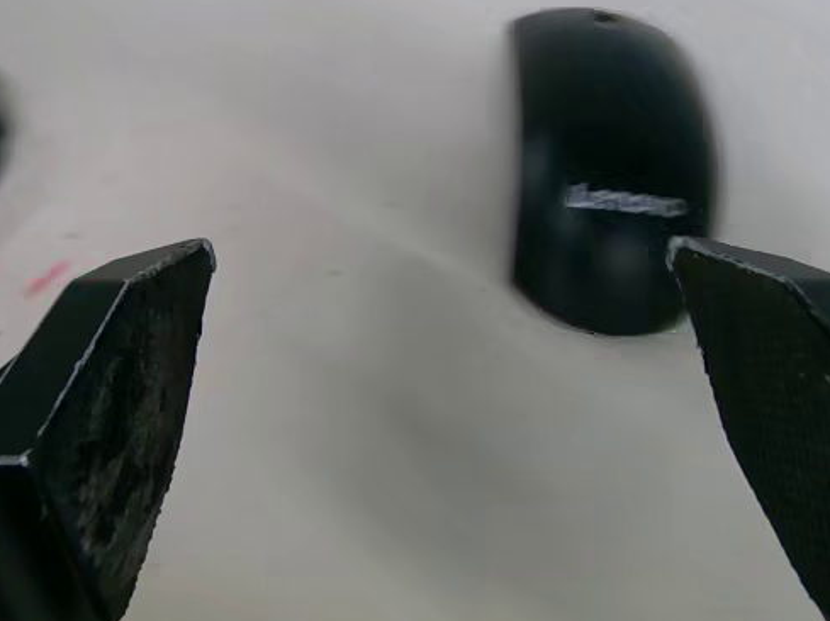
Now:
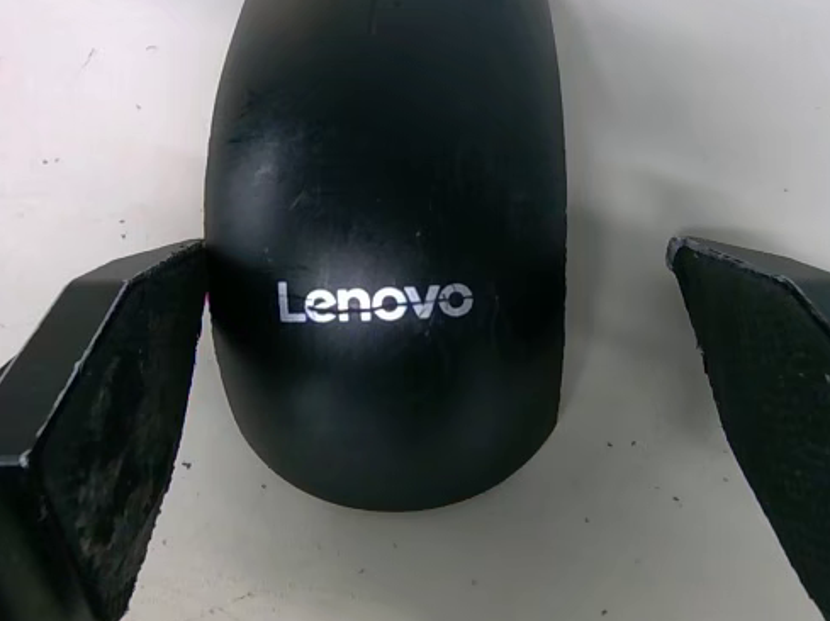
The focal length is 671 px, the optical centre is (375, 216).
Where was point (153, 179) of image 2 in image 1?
[441, 142]
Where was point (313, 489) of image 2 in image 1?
[566, 311]
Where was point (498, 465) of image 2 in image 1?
[670, 318]
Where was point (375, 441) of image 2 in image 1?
[613, 283]
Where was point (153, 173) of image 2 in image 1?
[440, 139]
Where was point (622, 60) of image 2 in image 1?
[735, 127]
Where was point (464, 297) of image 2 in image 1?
[667, 216]
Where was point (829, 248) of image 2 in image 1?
out of view
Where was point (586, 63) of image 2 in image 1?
[714, 126]
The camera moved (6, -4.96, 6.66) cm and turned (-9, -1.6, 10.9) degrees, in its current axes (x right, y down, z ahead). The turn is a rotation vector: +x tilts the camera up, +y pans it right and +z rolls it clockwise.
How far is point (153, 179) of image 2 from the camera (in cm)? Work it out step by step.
In image 1: (441, 142)
Lens distortion: small
Corrected for the turn = (441, 142) rotated by (9, 1.6, -10.9) degrees = (436, 19)
Shift in x = 436 - 153 = 283 px
Pixels from centre = 436 - 375 = 61 px
Depth = (focal length * move right - pixels from centre * move ahead) / shift = (671 * 6 - 61 * 6.66) / 283 = (4026 - 406.26) / 283 = 3619.74 / 283 = 12.8 cm
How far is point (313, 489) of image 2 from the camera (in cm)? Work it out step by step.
In image 1: (566, 311)
Lens distortion: small
Corrected for the turn = (566, 311) rotated by (9, 1.6, -10.9) degrees = (590, 166)
Shift in y = 166 - 489 = -323 px
Pixels from centre = 166 - 216 = -50 px
Depth = (focal length * move down - pixels from centre * move ahead) / shift = (671 * (-4.96) - (-50) * 6.66) / (-323) = (-3328.16 - (-333)) / (-323) = -2995.16 / (-323) = 9.3 cm
